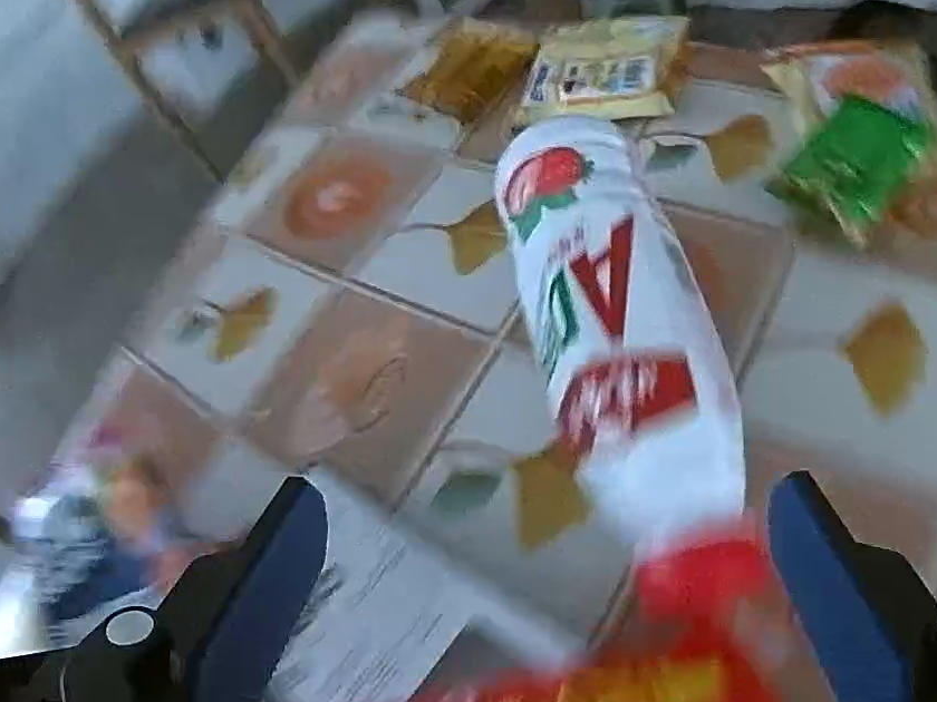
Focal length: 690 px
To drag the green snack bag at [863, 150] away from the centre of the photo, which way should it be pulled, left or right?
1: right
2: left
1
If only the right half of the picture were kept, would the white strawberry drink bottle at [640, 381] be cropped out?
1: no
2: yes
1
